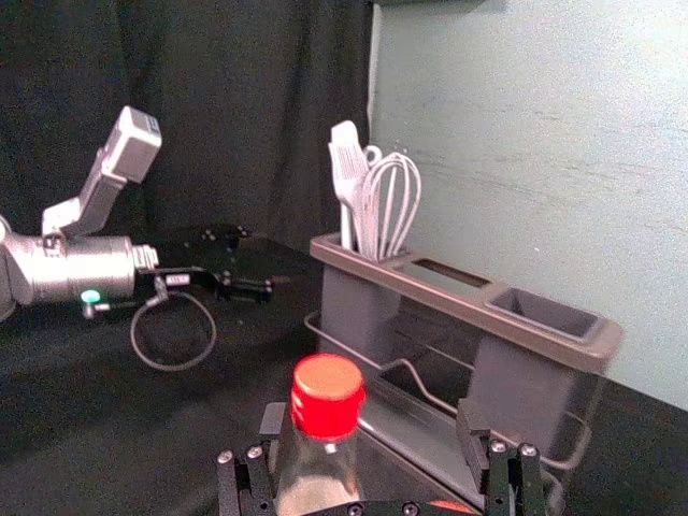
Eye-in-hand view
Query: Say the depth of the spot at (356, 284).
Result: Looking through the camera, the spot at (356, 284) is about 35.3 cm away.
Query: The spot at (627, 429) and the red-capped bottle at (328, 399): distance?
Result: distance from the spot at (627, 429) to the red-capped bottle at (328, 399) is roughly 40.1 cm
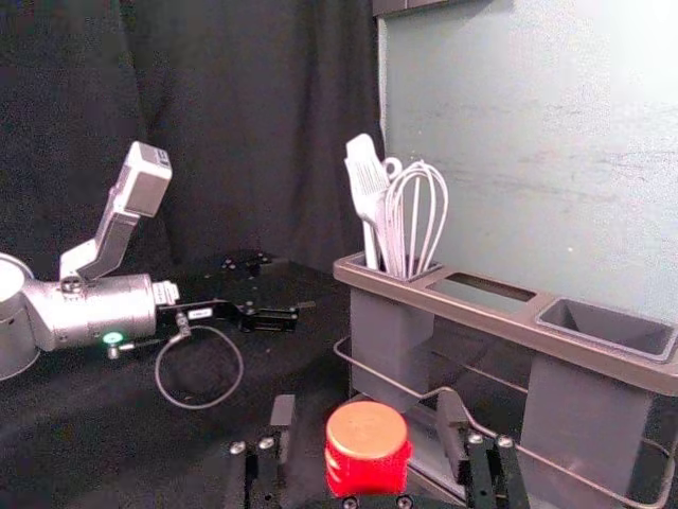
Query: Say the depth of the spot at (509, 211).
Result: Looking through the camera, the spot at (509, 211) is about 80.4 cm away.
Query: The red cap at (368, 439) and the spot at (556, 270): distance?
Result: distance from the red cap at (368, 439) to the spot at (556, 270) is roughly 74.7 cm
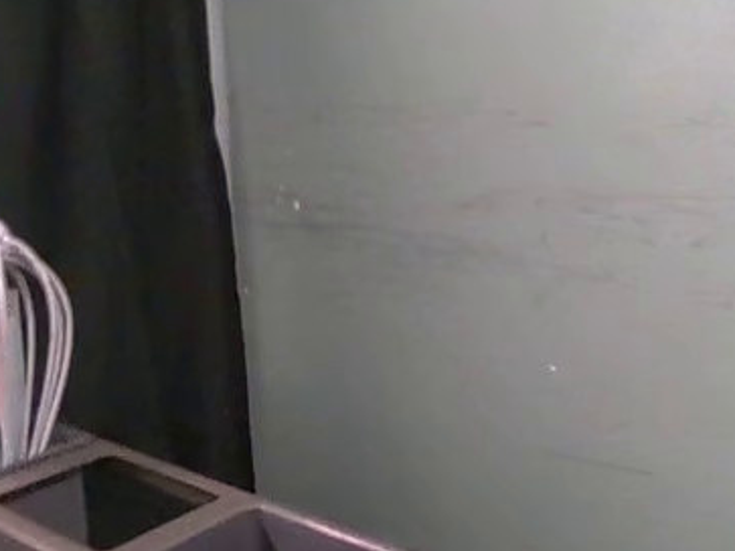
Query: Say the depth of the dark curtain at (35, 128).
Result: Looking through the camera, the dark curtain at (35, 128) is about 86.4 cm away.
Query: The spot at (138, 77) and the dark curtain at (35, 128): distance?
Result: distance from the spot at (138, 77) to the dark curtain at (35, 128) is roughly 11.9 cm
